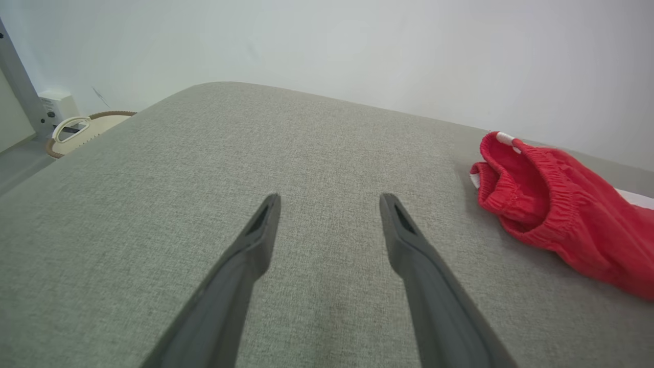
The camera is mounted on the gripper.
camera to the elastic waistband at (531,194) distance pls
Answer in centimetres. About 19.2 centimeters.
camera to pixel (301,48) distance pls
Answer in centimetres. About 53.4 centimeters.
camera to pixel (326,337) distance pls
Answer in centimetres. About 13.8 centimeters.
